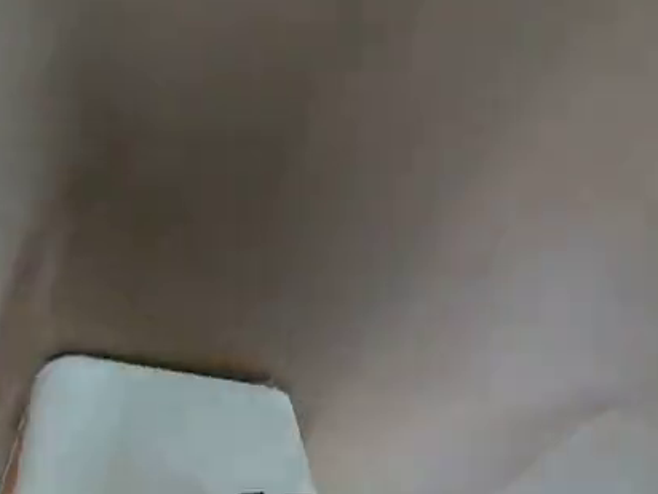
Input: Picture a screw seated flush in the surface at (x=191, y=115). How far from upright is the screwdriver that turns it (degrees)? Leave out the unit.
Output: 0
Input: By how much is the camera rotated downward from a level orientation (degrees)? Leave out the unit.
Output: 46
